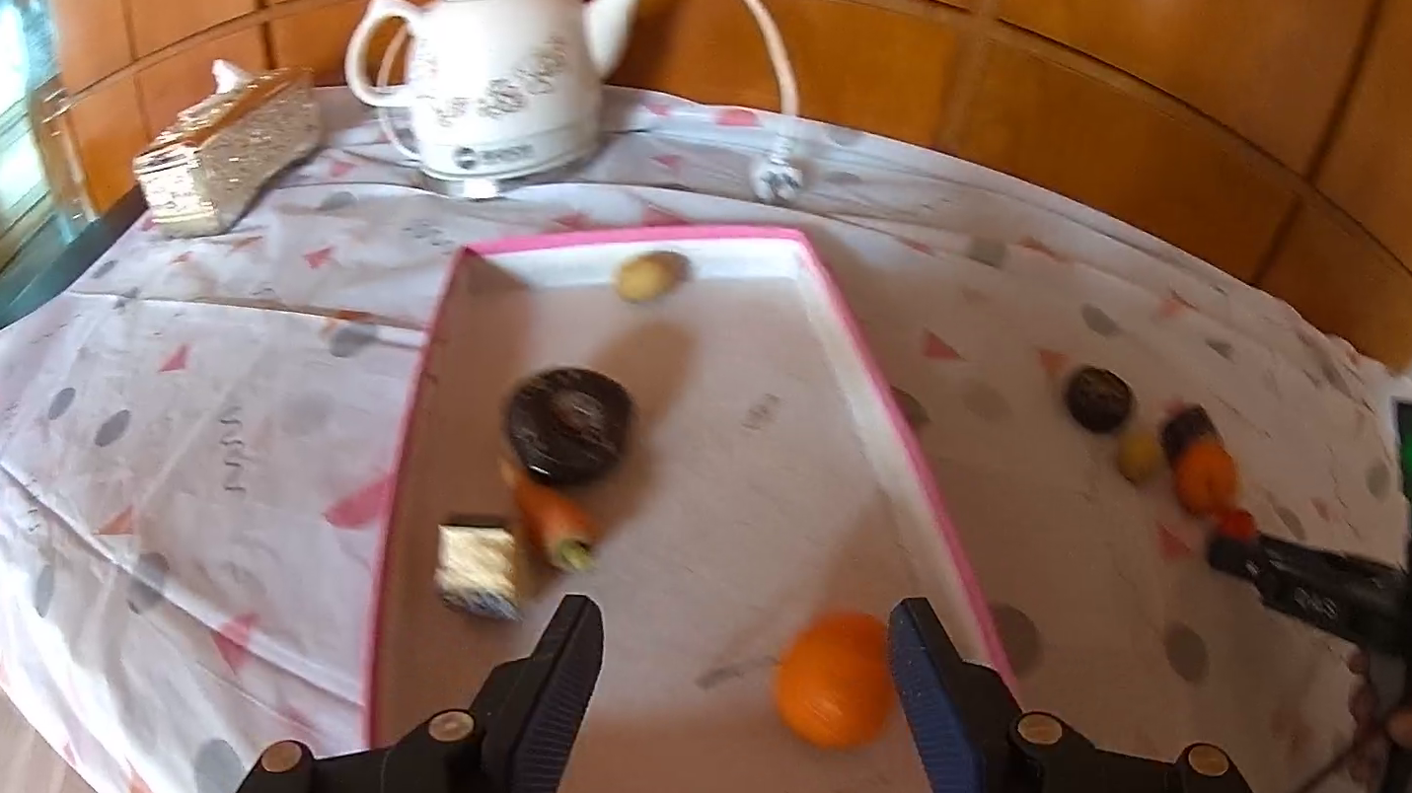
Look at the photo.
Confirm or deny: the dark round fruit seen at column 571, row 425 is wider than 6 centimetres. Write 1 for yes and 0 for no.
0
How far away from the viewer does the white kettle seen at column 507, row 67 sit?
32.0 centimetres
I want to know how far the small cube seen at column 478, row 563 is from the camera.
17.0 centimetres
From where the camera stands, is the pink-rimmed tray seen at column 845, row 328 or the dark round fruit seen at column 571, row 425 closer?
the dark round fruit
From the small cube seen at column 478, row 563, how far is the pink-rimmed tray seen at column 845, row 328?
18.5 centimetres
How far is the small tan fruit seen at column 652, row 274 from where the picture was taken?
29.3 centimetres
